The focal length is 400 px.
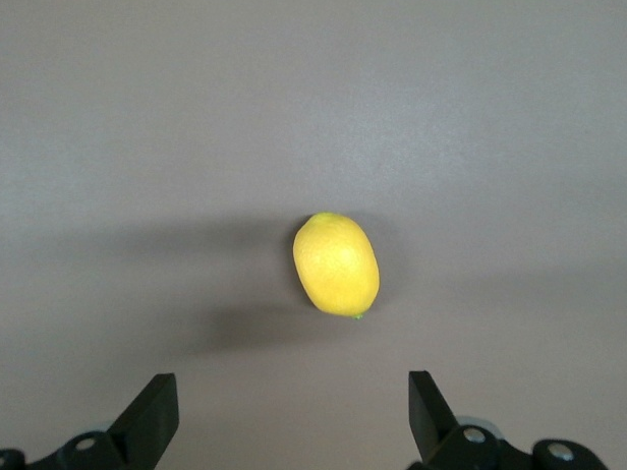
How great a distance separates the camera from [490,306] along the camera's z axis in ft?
1.114

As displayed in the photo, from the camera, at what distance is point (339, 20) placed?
31.1 centimetres

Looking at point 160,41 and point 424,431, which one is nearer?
point 424,431

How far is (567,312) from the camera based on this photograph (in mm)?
339

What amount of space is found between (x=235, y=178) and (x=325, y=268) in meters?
0.110

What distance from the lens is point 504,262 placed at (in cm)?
33.4

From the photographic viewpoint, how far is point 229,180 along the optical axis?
12.93 inches

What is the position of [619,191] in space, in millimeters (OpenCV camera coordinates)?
(258, -37, 325)

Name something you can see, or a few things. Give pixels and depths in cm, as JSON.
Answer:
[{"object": "oval yellow lemon", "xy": [336, 263], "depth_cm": 28.3}]

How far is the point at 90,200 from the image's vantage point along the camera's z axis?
33.2cm

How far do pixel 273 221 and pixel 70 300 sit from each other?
0.191 m

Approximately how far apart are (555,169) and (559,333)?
14.4cm

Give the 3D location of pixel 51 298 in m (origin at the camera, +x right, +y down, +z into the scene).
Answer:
(-0.228, 0.055, 0.343)

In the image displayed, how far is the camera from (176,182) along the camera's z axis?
0.329 m

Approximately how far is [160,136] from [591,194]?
36.4 centimetres

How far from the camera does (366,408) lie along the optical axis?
0.353 m

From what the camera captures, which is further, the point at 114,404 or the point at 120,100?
the point at 114,404

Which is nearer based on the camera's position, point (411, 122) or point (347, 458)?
point (411, 122)
